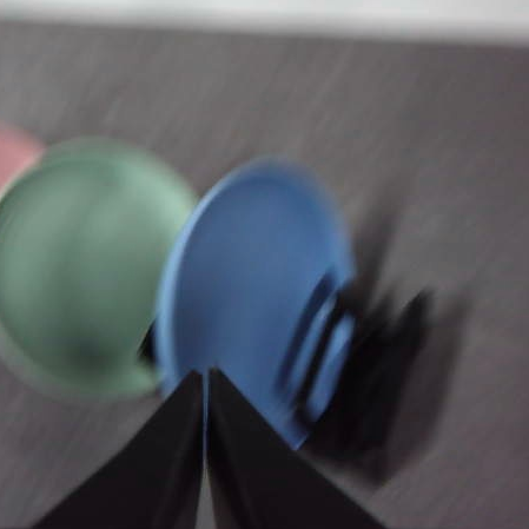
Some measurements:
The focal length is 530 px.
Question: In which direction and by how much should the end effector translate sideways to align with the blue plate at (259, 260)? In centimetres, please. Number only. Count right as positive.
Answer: 3.8

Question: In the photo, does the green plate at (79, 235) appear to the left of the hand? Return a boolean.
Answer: True

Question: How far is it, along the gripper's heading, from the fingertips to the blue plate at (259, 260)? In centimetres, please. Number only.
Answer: 22.7

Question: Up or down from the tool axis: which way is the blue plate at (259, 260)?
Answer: down

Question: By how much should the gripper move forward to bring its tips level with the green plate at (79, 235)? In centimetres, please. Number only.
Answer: 29.9

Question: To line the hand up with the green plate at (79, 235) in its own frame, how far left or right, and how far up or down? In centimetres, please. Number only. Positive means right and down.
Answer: [-9.9, 6.3]

